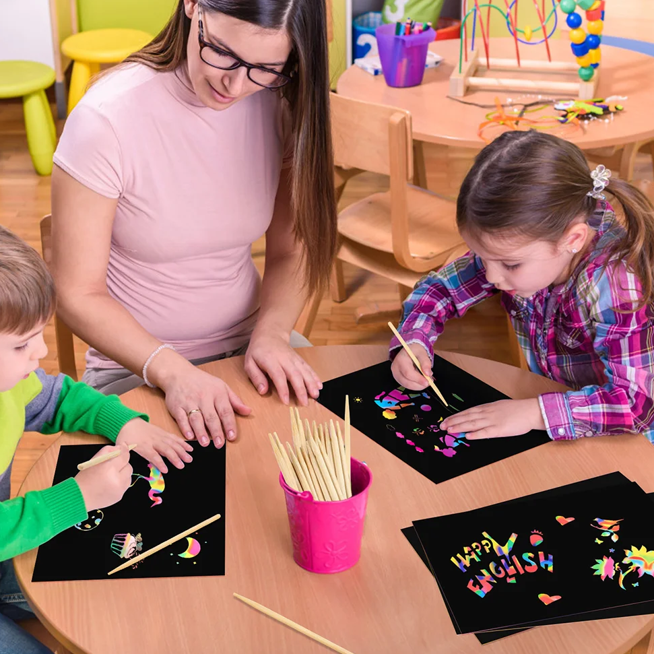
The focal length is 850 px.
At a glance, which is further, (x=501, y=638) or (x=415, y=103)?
(x=415, y=103)

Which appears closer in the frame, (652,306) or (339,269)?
(652,306)

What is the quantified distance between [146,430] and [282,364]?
0.83ft

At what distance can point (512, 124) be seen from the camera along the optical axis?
238cm

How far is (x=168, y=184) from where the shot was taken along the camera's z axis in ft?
4.73

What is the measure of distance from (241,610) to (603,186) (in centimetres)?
86

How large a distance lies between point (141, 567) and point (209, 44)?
74 centimetres

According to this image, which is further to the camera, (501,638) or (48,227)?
(48,227)

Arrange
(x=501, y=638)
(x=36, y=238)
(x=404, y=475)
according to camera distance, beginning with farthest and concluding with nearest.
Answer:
(x=36, y=238) → (x=404, y=475) → (x=501, y=638)

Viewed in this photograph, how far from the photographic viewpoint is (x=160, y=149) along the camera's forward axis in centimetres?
142

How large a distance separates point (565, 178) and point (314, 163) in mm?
405

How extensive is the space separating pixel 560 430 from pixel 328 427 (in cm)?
33

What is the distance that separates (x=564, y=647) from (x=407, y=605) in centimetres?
17

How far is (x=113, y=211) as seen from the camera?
1.39 metres

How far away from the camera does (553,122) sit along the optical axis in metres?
2.40

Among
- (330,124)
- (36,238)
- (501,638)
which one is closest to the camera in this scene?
(501,638)

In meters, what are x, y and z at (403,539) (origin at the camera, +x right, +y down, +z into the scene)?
(0.09, 0.26, 1.05)

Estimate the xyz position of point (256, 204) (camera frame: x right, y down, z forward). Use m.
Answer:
(-0.13, -0.22, 1.54)

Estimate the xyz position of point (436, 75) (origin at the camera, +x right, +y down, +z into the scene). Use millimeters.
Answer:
(363, -833, 2815)

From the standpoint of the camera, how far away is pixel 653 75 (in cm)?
277

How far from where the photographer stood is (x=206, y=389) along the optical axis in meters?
1.29

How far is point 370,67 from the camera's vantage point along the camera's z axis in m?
2.84

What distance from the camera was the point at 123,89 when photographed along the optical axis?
1.38m
